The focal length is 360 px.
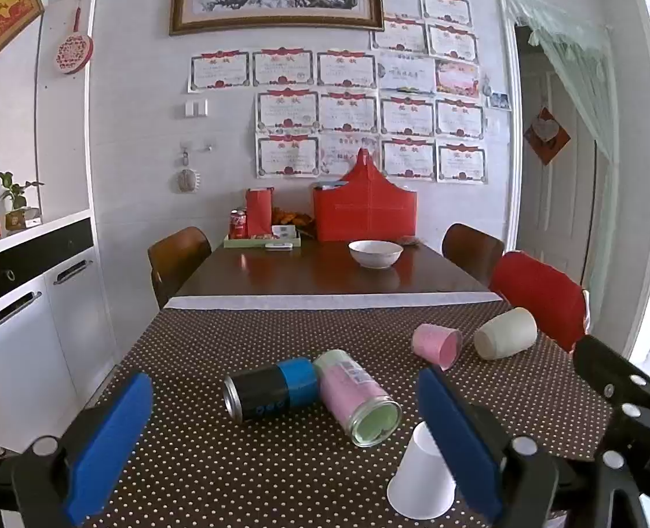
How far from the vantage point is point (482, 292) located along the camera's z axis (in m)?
0.884

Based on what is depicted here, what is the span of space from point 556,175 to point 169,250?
8.293 ft

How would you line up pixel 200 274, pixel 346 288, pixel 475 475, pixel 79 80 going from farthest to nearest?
pixel 79 80 → pixel 200 274 → pixel 346 288 → pixel 475 475

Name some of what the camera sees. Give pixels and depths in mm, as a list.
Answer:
- black-and-blue can (271,388): 416 mm

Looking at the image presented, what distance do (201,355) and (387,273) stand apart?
2.074ft

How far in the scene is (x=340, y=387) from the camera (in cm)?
41.7

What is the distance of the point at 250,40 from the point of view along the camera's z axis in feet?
4.453

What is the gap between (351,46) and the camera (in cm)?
140.8

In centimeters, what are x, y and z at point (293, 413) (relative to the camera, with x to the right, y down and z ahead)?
(-3.9, 20.0, 44.8)

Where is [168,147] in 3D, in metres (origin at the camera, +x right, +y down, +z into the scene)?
(-0.702, -0.539, 1.455)

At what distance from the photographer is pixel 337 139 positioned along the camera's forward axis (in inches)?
59.99

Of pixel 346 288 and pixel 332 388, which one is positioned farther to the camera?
pixel 346 288

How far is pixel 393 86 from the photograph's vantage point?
1.477 m

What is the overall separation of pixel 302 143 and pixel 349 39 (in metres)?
0.556

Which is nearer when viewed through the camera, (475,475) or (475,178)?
(475,475)

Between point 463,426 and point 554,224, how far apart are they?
275.2 cm

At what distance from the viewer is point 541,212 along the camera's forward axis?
2.337m

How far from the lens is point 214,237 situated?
1591mm
